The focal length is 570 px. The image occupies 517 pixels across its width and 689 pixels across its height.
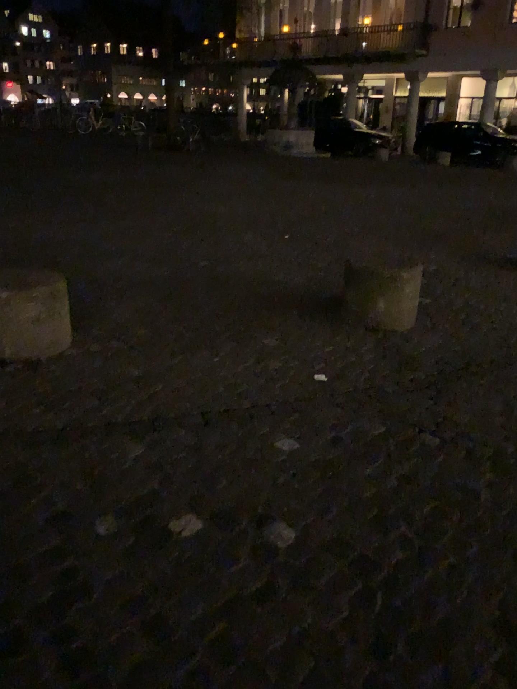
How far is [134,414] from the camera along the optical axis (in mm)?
2590

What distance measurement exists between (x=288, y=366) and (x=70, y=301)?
173 centimetres

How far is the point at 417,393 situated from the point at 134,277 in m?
2.51

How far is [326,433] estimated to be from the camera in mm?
2467

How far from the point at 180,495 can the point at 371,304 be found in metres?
1.98

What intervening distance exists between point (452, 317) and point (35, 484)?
2.85 meters

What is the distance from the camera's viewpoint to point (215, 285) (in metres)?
4.34

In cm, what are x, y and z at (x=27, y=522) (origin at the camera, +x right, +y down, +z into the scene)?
(-76, 61, 189)

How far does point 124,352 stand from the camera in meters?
3.20

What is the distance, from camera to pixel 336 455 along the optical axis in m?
2.29

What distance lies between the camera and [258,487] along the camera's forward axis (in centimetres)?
208

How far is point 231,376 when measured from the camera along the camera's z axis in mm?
2963

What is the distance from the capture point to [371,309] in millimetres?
3582

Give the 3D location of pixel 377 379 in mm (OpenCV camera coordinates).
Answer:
(628, 224, 2996)

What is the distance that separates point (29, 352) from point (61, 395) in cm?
47

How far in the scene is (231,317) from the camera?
3727mm

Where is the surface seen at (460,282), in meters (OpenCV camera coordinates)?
(1.62, -0.43, 4.55)
